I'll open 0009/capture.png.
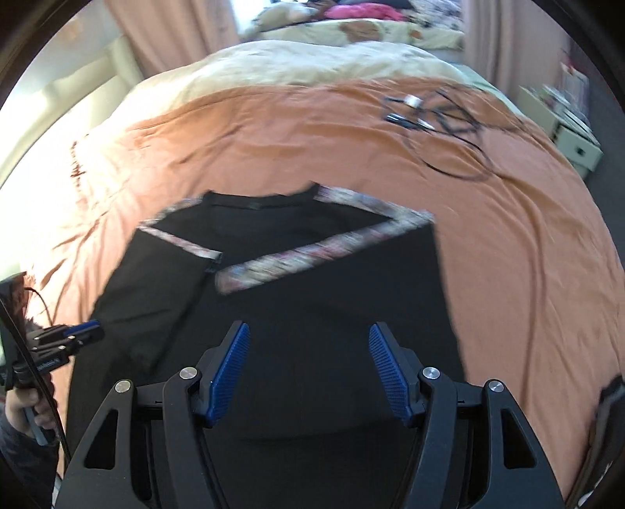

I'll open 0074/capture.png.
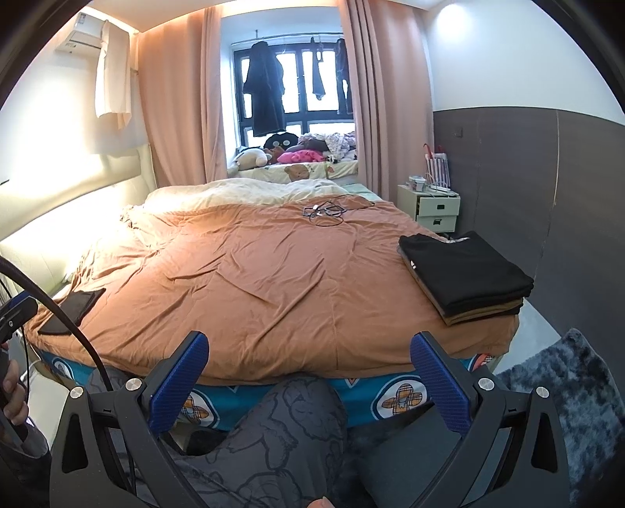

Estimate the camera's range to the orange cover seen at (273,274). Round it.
76cm
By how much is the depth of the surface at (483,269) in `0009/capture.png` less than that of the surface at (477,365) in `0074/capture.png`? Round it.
36cm
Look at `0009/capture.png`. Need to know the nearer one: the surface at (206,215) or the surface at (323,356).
the surface at (323,356)
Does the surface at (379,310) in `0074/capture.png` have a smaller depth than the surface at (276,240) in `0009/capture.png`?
no
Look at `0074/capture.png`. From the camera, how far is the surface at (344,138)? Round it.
217cm
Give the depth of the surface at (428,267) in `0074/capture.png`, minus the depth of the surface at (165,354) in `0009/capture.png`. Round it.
36cm
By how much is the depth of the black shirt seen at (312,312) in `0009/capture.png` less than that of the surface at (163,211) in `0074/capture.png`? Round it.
105cm
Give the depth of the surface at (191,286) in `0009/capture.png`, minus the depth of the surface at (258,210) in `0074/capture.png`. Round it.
-106cm
